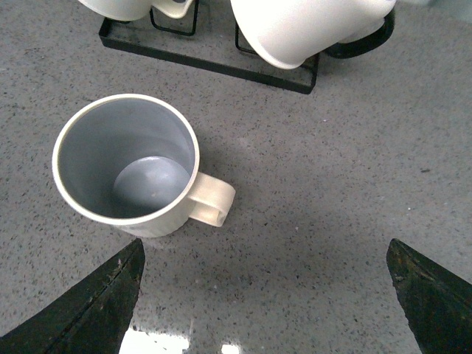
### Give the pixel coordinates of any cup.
column 129, row 164

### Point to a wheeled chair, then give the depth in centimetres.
This image doesn't seem to have a wheeled chair in it.

